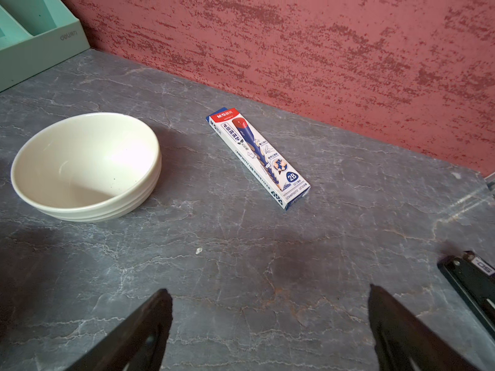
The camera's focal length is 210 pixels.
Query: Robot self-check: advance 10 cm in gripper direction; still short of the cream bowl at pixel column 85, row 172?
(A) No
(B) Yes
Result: (B) Yes
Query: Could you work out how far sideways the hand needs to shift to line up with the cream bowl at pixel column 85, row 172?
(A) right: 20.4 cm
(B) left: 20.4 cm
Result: (B) left: 20.4 cm
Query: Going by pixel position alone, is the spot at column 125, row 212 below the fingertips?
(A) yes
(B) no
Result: (B) no
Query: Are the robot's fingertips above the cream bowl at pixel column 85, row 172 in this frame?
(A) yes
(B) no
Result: (B) no
